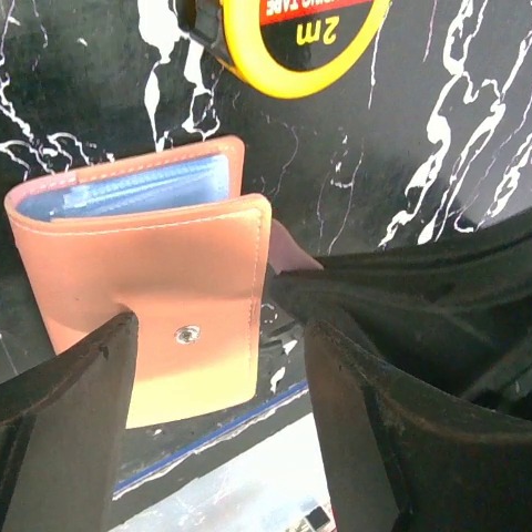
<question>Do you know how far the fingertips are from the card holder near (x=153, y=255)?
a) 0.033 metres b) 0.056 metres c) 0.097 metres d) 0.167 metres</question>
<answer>a</answer>
